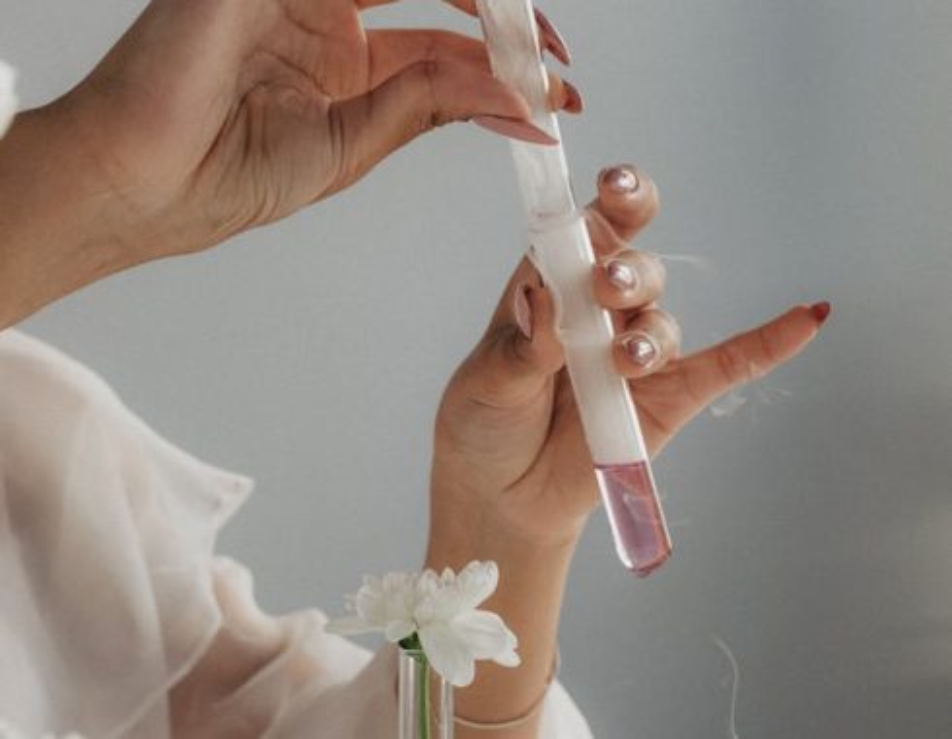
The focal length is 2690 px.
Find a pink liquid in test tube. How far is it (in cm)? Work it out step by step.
Pixel: (634, 516)
Edges: (618, 465), (651, 570)
Apparent span = sqrt((651 - 618)^2 + (570 - 465)^2) = 110 px
Physical span: about 3.7 cm
Distance = focal length * physical span / apparent span = 2690 * 3.7 / 110 = 90.5 cm
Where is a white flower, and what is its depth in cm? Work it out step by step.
Pixel: (436, 617)
Edges: (348, 598), (513, 634)
Apparent span = sqrt((513 - 348)^2 + (634 - 598)^2) = 169 px
Physical span: about 5.4 cm
Distance = focal length * physical span / apparent span = 2690 * 5.4 / 169 = 86.0 cm
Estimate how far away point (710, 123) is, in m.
1.098
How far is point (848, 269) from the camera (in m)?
1.117
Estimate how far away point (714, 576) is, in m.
1.114
